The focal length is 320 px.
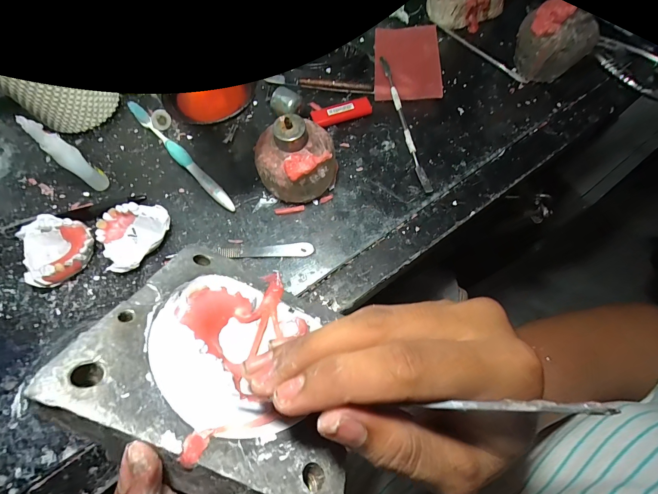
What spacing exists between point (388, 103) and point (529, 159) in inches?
6.39

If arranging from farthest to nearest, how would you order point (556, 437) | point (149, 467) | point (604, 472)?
point (556, 437)
point (604, 472)
point (149, 467)

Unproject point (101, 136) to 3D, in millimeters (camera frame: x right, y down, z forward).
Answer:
(-257, -125, 357)

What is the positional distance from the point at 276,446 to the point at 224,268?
0.354 feet

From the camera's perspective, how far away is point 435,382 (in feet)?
0.36

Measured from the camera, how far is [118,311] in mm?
149

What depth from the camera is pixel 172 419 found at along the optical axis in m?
0.12

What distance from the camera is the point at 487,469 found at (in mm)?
131

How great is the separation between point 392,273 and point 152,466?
0.22 meters

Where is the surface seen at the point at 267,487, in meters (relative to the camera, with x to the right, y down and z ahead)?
(-0.024, 0.093, 0.122)

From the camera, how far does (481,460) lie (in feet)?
0.43

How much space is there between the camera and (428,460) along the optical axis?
122 mm

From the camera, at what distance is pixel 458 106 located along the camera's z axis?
1.174 feet

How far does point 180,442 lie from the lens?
0.12 metres

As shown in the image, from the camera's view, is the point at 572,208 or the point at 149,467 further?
the point at 572,208

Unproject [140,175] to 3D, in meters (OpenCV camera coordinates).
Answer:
(-0.202, -0.076, 0.337)

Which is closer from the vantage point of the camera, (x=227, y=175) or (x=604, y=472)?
(x=604, y=472)

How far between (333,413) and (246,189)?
25.9cm

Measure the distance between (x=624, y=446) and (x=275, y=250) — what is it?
0.27 m

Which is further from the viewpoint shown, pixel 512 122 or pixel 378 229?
pixel 512 122

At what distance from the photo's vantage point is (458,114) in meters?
0.35

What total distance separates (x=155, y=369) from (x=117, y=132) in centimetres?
33.3

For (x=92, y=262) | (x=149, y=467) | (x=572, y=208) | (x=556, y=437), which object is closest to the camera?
(x=149, y=467)
